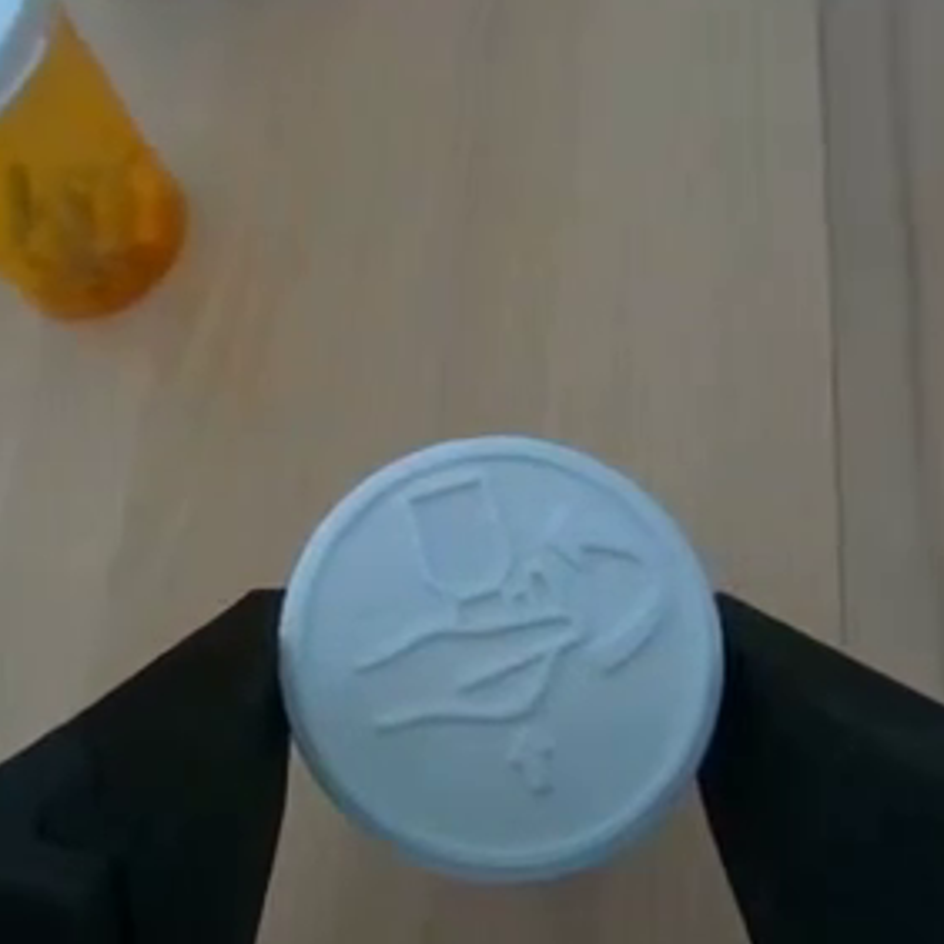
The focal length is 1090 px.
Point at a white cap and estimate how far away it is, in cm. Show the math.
Pixel: (500, 617)
Opposite edges: (282, 659), (721, 659)
Apparent size = 721 - 282 = 439 px
Real size: about 3.7 cm
Distance from the camera = focal length * real size / apparent size = 1090 * 3.7 / 439 = 9.2 cm
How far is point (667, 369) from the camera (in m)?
0.18
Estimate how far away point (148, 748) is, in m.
0.07
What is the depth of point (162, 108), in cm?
22.9
